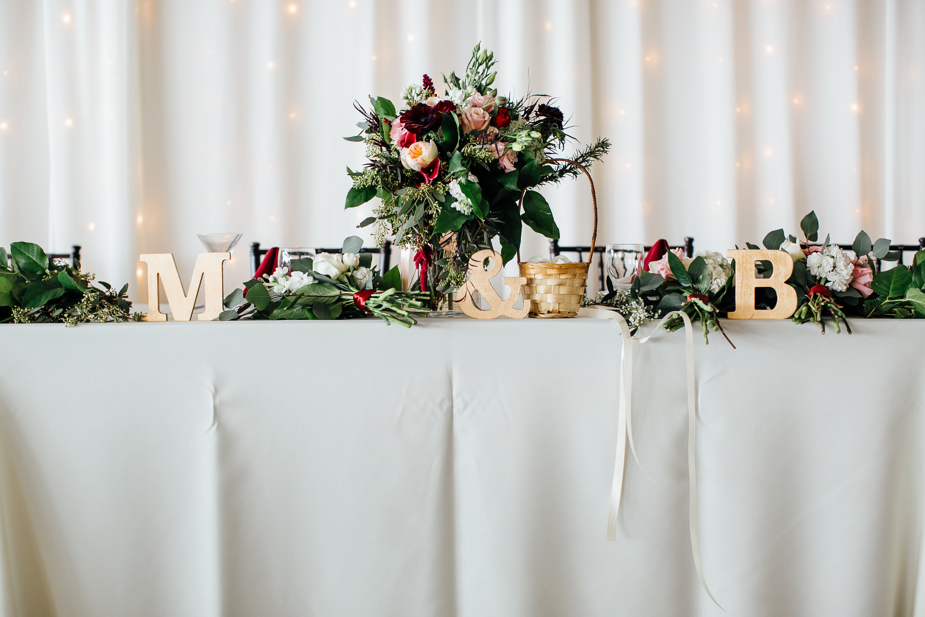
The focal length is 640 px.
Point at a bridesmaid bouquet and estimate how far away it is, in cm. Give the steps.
Position in the image: (461, 170)
Opposite edges: (361, 224), (562, 115)
Size in pixels = √((562 − 361)² + (224 − 115)²) = 229 px
Real size ≈ 51.7 cm
Distance from the camera = focal length × real size / size in pixels = 640 × 51.7 / 229 = 144.5 cm
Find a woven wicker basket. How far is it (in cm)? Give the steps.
Position in the image: (558, 277)
Opposite edges: (547, 317), (584, 167)
Size in pixels = √((584 − 547)² + (317 − 167)²) = 154 px
Real size ≈ 33.8 cm
Distance from the camera = focal length × real size / size in pixels = 640 × 33.8 / 154 = 140.5 cm
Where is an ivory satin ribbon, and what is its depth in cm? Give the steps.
Position in the image: (628, 425)
Opposite edges: (611, 308), (720, 608)
Size in pixels = √((720 − 611)² + (608 − 308)²) = 319 px
Real size ≈ 63.2 cm
Distance from the camera = focal length × real size / size in pixels = 640 × 63.2 / 319 = 126.8 cm
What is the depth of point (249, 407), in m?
1.295
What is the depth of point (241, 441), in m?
1.297
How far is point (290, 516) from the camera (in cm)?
129.5
